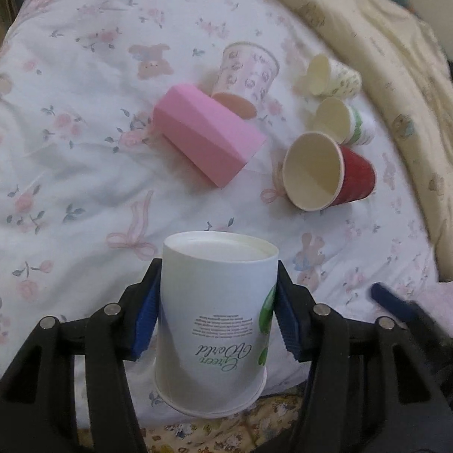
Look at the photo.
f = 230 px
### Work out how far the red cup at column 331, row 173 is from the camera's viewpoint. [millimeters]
212 millimeters, roughly.

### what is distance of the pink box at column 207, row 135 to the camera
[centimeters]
Looks like 18.3 centimeters.

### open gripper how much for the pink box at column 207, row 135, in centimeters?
About 5.7 centimeters.

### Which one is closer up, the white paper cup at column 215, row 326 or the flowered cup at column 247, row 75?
The white paper cup.

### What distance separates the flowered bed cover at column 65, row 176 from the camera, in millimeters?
181 millimeters from the camera.

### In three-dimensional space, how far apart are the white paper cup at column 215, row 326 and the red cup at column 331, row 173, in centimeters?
Around 19.3 centimeters, point to point.

